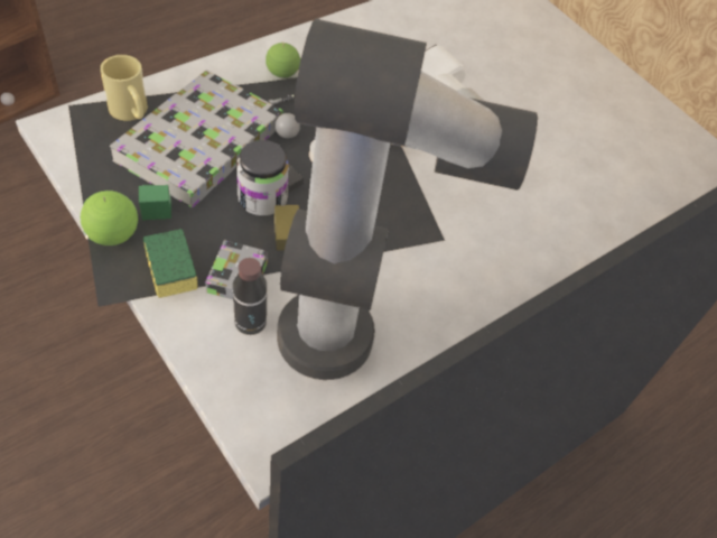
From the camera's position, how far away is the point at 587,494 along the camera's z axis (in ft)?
6.69

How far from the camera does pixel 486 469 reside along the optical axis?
150.9 cm

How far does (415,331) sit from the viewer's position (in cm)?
120.3

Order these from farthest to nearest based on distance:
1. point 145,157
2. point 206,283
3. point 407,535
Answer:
point 407,535, point 145,157, point 206,283

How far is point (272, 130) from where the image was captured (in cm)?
141.3

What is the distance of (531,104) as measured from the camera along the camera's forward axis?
153.7cm

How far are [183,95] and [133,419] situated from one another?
3.205 ft

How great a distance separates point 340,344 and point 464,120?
14.59 inches

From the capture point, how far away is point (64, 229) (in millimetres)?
2372

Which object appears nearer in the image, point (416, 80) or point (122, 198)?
point (416, 80)

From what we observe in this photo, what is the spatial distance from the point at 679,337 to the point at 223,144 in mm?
1129

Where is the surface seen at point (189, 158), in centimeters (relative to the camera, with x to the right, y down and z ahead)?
(-27.9, -18.2, 131.7)

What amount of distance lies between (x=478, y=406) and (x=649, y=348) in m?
0.69

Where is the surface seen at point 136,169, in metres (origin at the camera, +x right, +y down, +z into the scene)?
(-0.368, -0.164, 1.323)

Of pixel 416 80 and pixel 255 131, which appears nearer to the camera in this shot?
pixel 416 80

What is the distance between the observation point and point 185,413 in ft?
6.78

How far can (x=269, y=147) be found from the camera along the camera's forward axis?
4.124 ft
